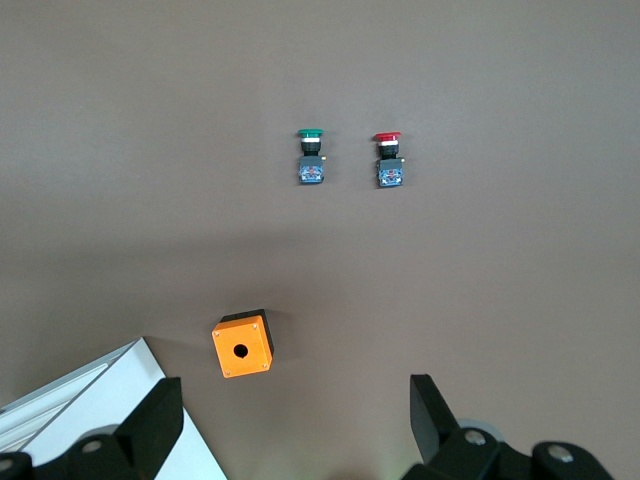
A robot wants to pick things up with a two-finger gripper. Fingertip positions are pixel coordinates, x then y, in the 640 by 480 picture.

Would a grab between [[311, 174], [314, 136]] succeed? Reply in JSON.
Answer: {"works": false, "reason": "too_narrow"}

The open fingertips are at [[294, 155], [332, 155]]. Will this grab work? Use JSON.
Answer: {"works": true}

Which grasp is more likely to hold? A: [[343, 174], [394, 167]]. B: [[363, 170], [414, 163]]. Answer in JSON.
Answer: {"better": "B", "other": "finger_hits_object"}

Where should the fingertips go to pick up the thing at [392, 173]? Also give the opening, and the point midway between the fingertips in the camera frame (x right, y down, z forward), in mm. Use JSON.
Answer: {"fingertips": [[370, 161], [407, 158]], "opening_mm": 56, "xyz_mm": [100, -123, 582]}

